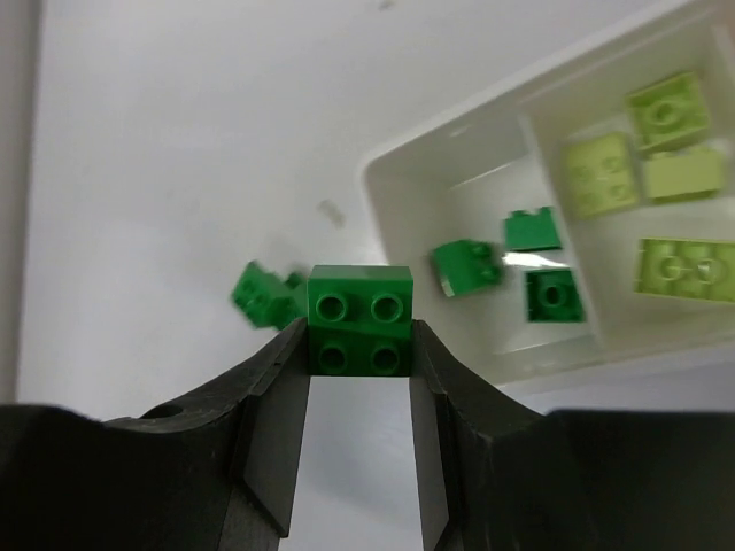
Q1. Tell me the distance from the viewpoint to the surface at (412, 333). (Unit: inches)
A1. 5.4 inches

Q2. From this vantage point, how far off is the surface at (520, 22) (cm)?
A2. 29.7 centimeters

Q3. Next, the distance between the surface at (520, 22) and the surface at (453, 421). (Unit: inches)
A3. 12.1 inches

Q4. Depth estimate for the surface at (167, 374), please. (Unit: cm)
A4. 48.4 centimeters

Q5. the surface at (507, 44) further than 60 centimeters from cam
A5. No

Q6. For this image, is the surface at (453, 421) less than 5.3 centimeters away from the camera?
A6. No

